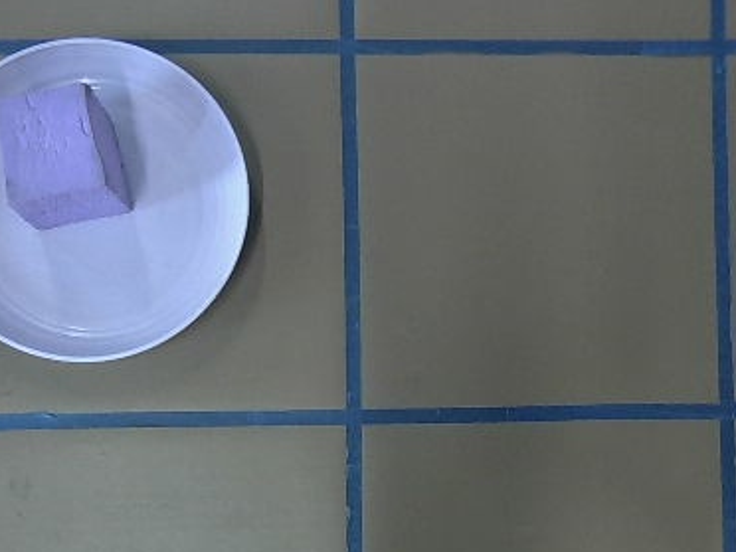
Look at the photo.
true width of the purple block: 2.7 in
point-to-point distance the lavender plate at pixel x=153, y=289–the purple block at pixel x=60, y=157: 3.9 in
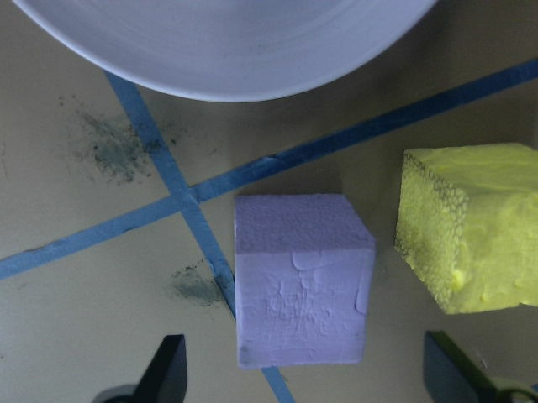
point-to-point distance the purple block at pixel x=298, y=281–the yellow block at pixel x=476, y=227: 2.9 in
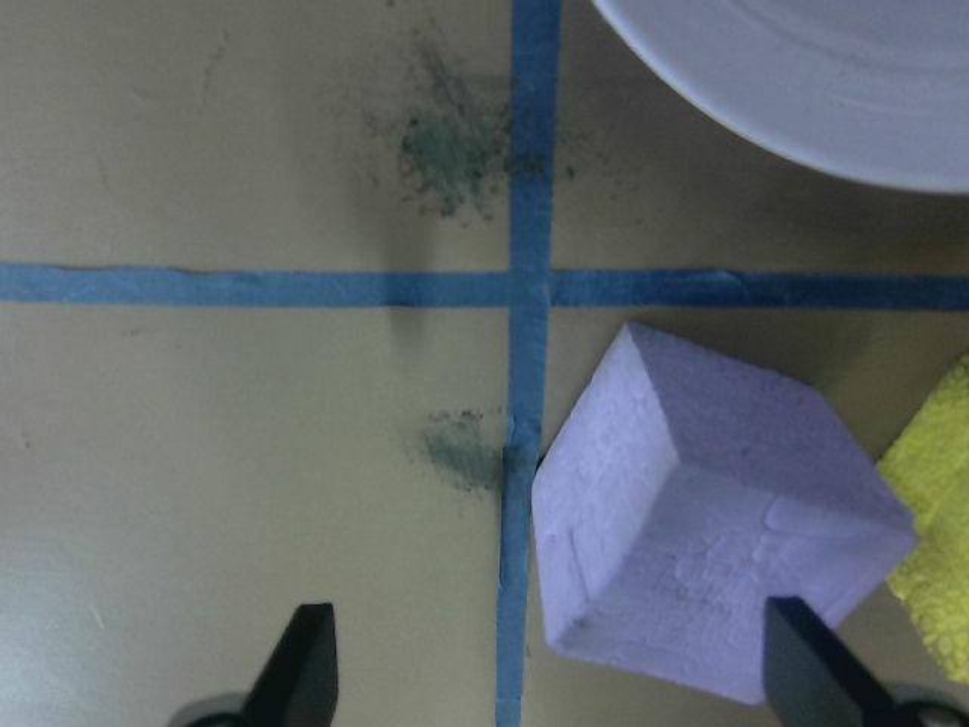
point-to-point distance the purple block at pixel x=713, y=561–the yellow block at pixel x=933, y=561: 3.0 in
